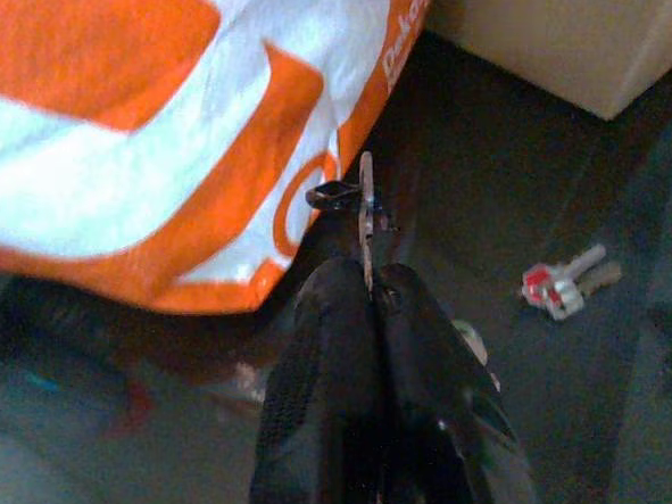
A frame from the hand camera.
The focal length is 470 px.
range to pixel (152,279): 18.5 centimeters
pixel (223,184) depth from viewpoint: 17.5 centimeters
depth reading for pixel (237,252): 20.3 centimeters
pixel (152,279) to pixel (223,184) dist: 4.9 centimeters
